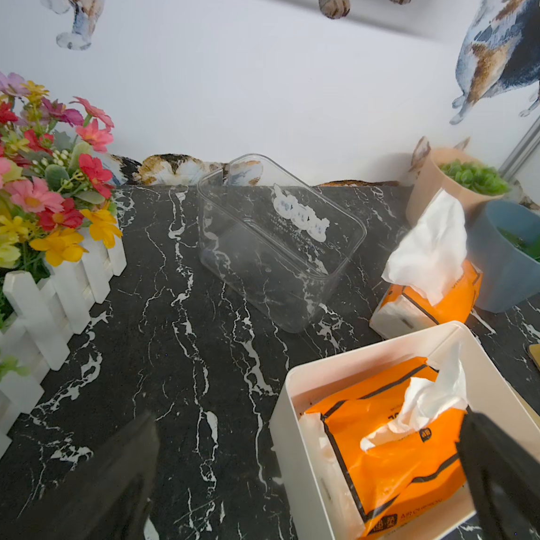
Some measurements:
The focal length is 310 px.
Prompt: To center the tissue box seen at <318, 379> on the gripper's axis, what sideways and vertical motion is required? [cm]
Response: right by 0.4cm, then down by 12.8cm

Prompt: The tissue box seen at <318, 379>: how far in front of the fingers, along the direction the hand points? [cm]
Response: approximately 13.6cm

